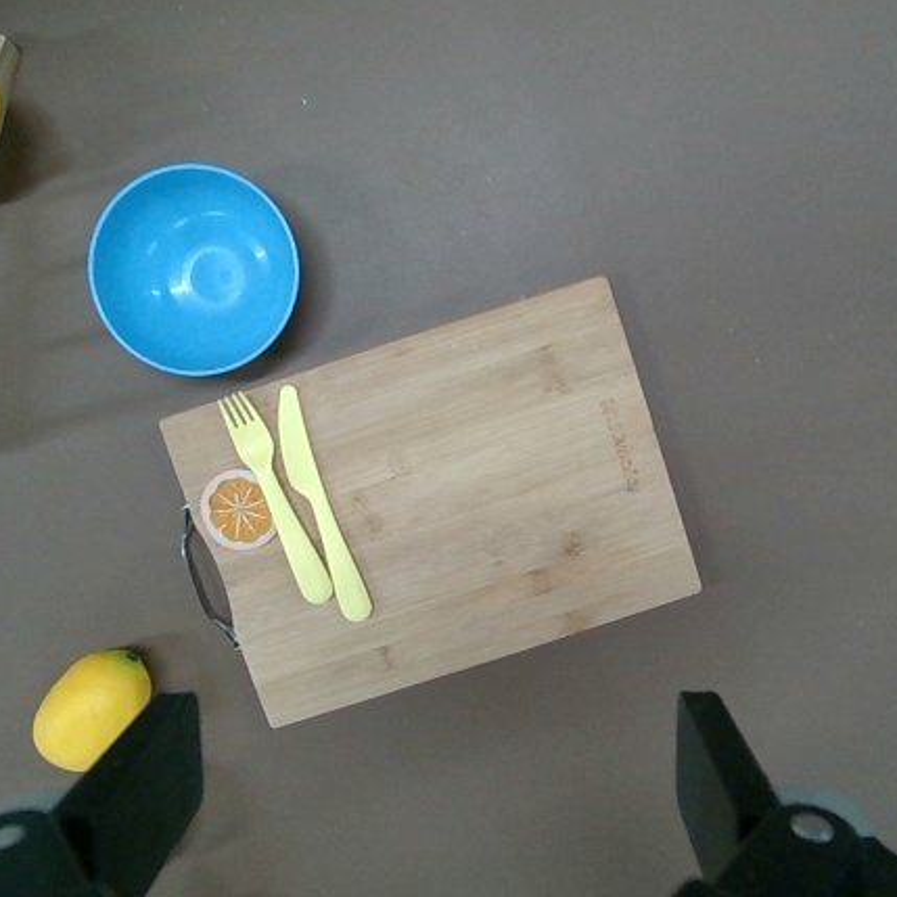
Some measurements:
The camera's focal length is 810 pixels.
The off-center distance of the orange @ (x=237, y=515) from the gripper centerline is 0.17 m to the left.
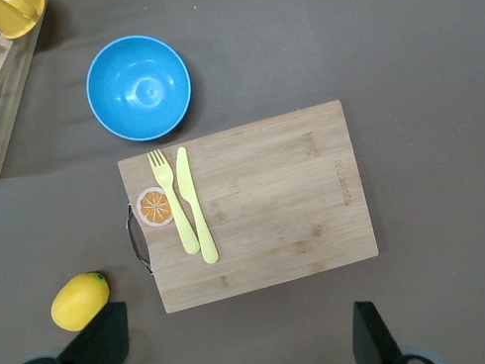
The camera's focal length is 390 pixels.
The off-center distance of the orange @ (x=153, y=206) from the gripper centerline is 0.15 m to the left.
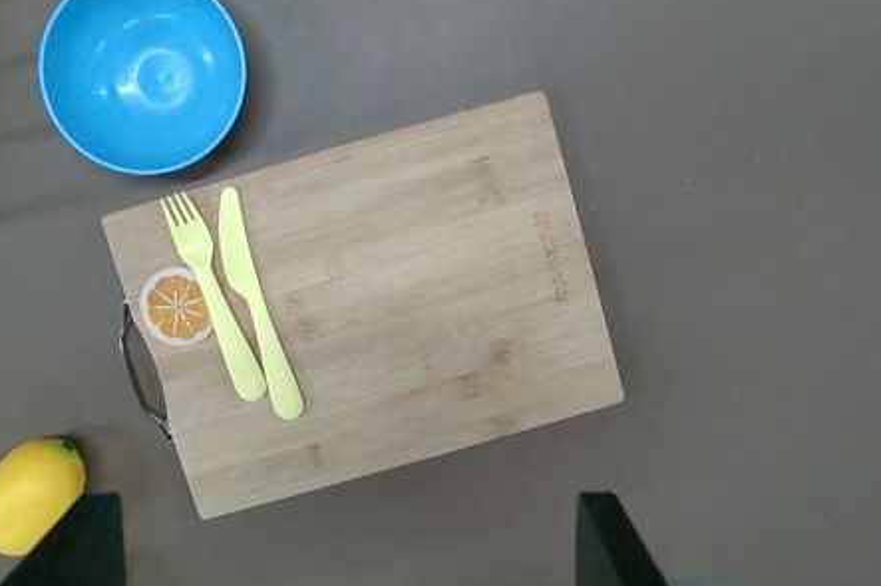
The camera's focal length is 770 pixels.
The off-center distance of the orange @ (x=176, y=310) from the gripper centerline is 0.15 m to the left.
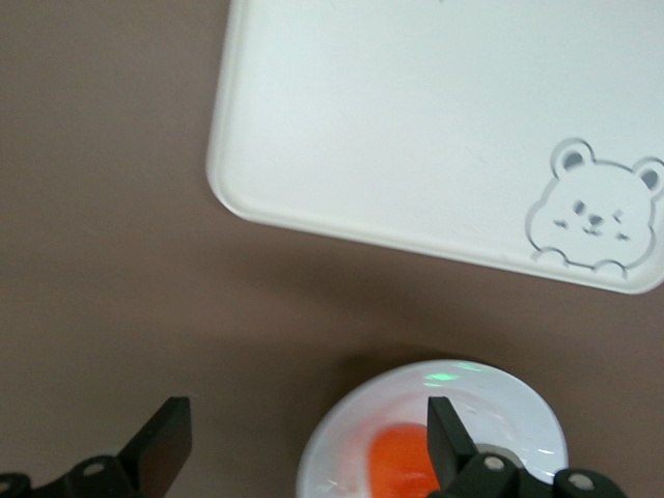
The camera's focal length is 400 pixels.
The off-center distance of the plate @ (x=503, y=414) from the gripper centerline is 0.15 m to the right.
